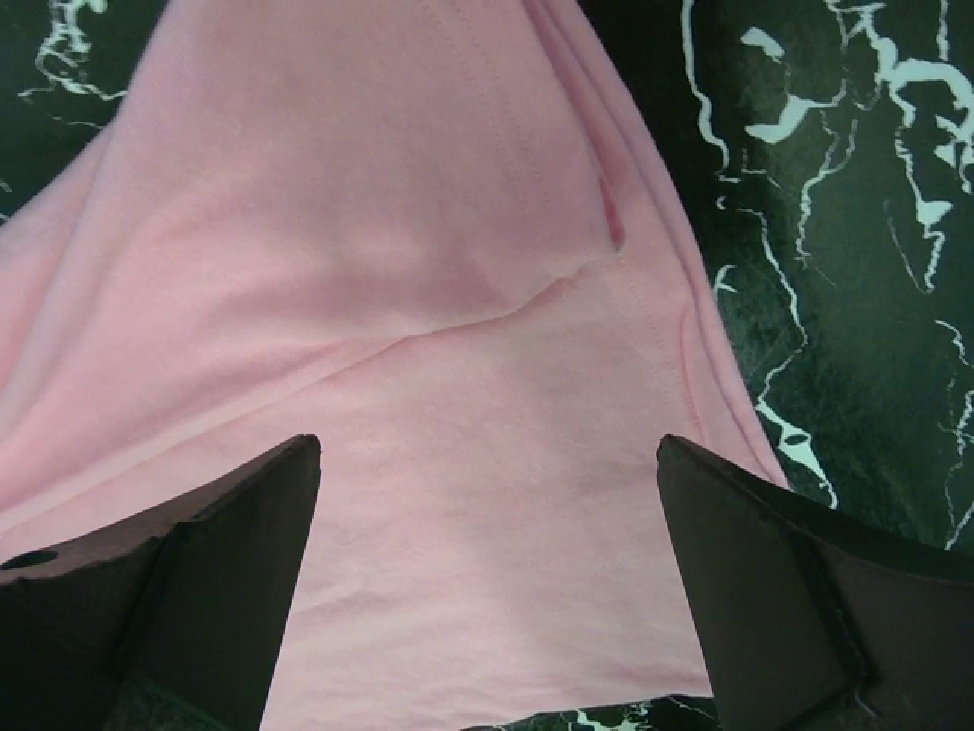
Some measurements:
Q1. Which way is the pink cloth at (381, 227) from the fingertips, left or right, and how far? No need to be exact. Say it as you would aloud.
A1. three centimetres left

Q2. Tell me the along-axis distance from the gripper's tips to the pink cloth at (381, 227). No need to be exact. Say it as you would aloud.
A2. seven centimetres

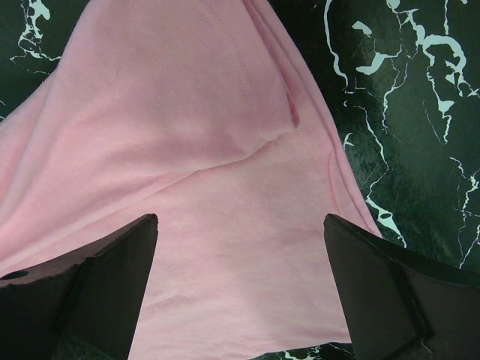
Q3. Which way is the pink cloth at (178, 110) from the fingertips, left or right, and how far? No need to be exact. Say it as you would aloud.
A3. four centimetres left

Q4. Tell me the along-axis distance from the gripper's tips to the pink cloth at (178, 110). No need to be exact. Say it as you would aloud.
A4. eight centimetres

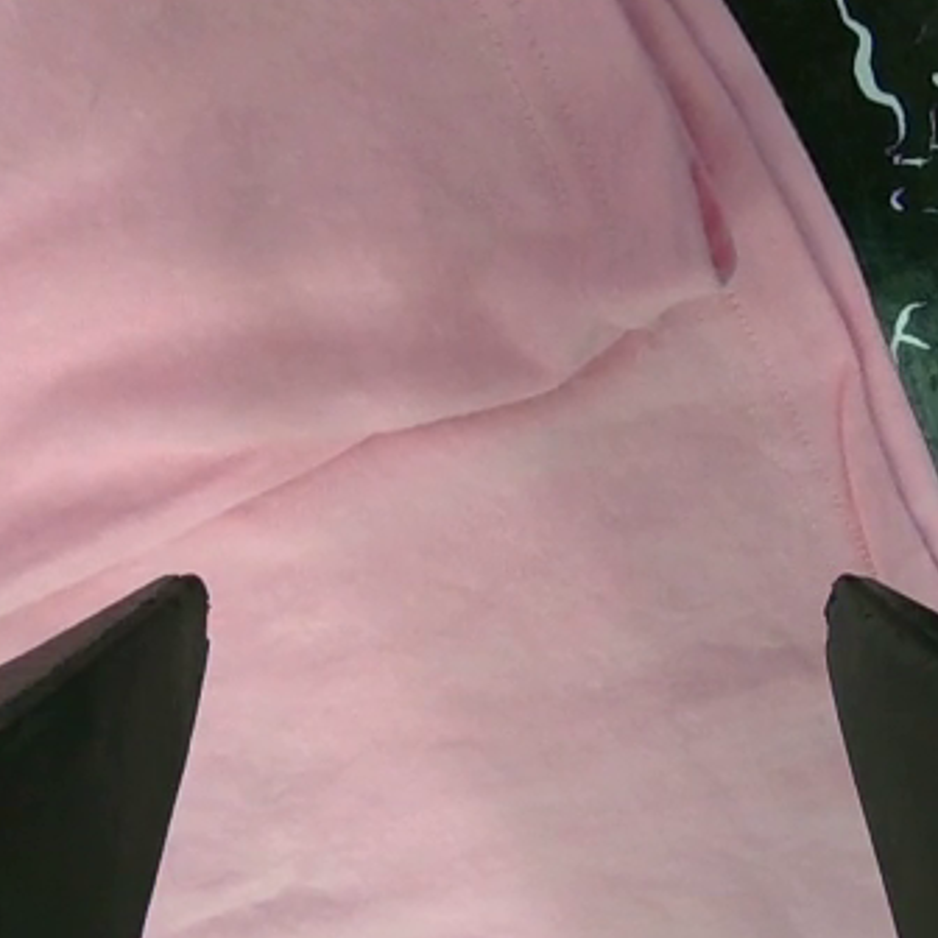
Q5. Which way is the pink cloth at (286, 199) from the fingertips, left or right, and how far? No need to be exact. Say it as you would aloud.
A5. four centimetres left

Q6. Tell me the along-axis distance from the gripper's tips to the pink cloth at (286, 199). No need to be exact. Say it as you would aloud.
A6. eight centimetres

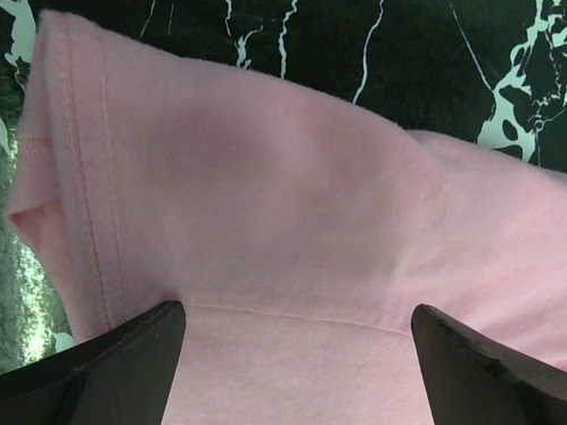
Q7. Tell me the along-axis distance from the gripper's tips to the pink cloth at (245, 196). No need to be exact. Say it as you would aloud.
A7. two centimetres

